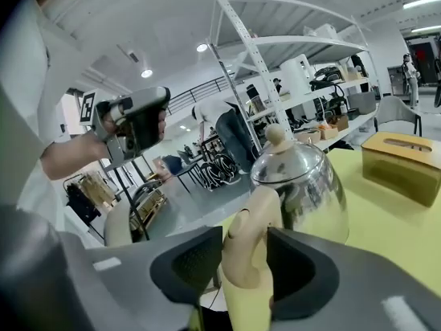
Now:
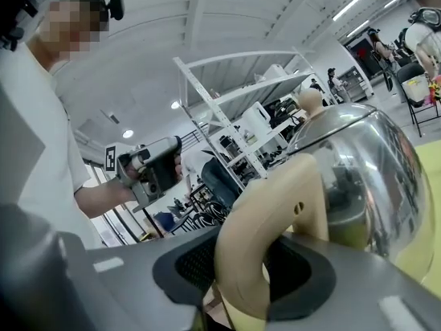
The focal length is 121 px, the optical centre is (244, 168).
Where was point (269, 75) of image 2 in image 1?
[321, 32]
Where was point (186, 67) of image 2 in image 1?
[225, 0]
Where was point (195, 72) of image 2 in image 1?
[235, 7]
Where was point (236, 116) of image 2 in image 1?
[272, 67]
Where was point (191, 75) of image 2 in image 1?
[230, 7]
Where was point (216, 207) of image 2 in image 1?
[225, 161]
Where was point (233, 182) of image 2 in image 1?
[248, 140]
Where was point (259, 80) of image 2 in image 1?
[309, 34]
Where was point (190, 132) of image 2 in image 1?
[213, 79]
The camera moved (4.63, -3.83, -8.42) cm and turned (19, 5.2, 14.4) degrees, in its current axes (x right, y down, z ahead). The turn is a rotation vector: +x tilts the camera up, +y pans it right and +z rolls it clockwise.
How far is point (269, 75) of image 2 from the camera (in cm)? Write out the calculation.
In image 1: (321, 32)
Lens distortion: too large to triangulate
Depth ≈ 125.5 cm
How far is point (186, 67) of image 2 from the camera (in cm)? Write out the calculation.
In image 1: (225, 0)
Lens distortion: too large to triangulate
Depth ≈ 74.6 cm
